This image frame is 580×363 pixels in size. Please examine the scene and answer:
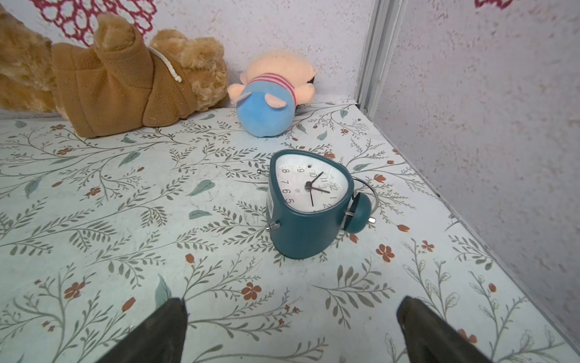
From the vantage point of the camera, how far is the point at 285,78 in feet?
1.151

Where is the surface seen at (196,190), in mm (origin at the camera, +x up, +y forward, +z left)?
(-10, 268, 109)

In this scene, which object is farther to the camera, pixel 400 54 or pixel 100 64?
pixel 400 54

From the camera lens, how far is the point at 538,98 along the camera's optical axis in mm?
218

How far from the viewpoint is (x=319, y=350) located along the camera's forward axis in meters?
0.161

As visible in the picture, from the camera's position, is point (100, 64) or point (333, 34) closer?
point (100, 64)

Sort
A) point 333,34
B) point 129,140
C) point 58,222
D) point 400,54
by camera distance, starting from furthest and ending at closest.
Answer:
point 333,34 > point 400,54 > point 129,140 > point 58,222

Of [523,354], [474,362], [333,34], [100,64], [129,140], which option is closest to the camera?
[474,362]

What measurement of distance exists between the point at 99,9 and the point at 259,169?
34.2cm

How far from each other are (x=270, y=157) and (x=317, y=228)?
16.1 cm

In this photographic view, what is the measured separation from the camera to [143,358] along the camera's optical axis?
0.072 meters

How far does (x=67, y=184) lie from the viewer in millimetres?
266

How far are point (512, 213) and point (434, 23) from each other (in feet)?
0.859

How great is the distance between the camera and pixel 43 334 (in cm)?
16.2

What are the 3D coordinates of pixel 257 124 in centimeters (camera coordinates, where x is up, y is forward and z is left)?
(7.7, 33.0, 4.7)

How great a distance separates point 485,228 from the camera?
28.2 centimetres

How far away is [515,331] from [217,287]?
23.8cm

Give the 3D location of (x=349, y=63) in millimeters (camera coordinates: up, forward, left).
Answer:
(229, 473, -125)

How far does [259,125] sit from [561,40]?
0.318m

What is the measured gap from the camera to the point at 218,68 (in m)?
0.357

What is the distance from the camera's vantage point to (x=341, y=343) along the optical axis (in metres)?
0.164

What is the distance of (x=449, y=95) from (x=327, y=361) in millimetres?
341
